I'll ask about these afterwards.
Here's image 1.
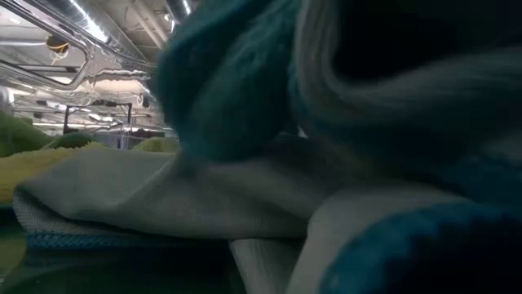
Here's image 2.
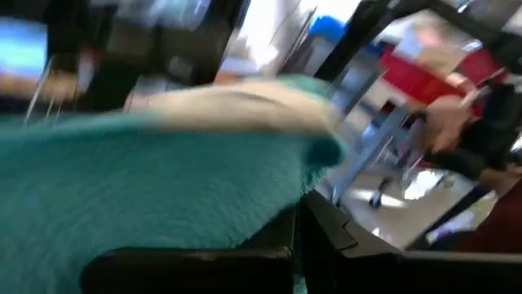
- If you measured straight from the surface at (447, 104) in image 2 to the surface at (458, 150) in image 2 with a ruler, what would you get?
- The direct distance between the surface at (447, 104) in image 2 and the surface at (458, 150) in image 2 works out to 0.102 metres.
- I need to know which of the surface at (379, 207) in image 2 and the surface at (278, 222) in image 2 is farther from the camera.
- Comparing how far the surface at (379, 207) in image 2 and the surface at (278, 222) in image 2 are from the camera, the farther is the surface at (379, 207) in image 2.
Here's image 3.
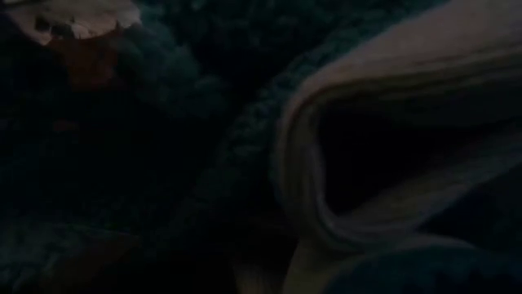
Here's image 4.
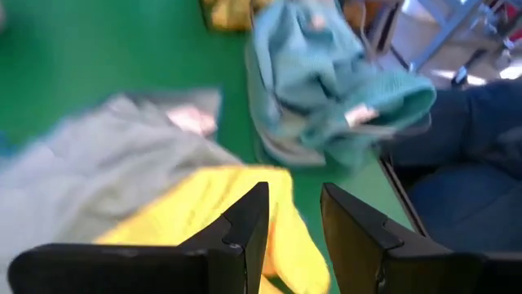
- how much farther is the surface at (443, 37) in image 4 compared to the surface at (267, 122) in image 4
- The depth of the surface at (443, 37) in image 4 minus the depth of the surface at (267, 122) in image 4 comes out to 1.522 metres.
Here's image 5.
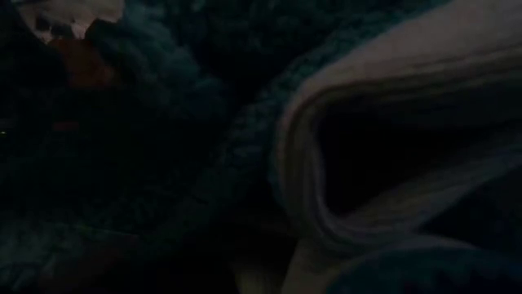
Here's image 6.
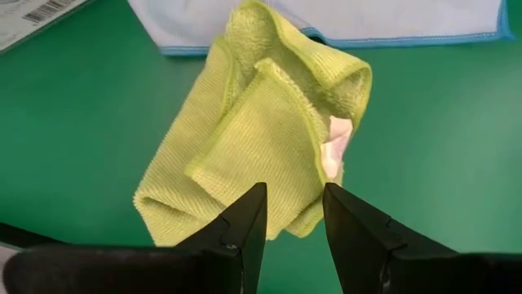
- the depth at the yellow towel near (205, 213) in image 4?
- The camera is separated from the yellow towel near (205, 213) in image 4 by 0.228 metres.
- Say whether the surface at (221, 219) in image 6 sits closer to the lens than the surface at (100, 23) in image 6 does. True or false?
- true
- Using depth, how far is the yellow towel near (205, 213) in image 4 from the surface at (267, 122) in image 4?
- The surface at (267, 122) in image 4 lies at a distance from the yellow towel near (205, 213) in image 4 of about 0.123 metres.
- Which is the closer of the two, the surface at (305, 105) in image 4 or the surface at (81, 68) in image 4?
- Of the surface at (81, 68) in image 4 and the surface at (305, 105) in image 4, the one nearer the lens is the surface at (305, 105) in image 4.
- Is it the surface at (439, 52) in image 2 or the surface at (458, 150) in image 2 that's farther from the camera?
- Ranking the surface at (439, 52) in image 2 and the surface at (458, 150) in image 2 by depth, the farther comes out as the surface at (439, 52) in image 2.
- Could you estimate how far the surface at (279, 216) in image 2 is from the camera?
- In camera coordinates, the surface at (279, 216) in image 2 has a depth of 0.074 metres.
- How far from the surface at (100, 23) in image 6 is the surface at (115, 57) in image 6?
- A straight line from the surface at (115, 57) in image 6 to the surface at (100, 23) in image 6 would be 0.025 metres long.
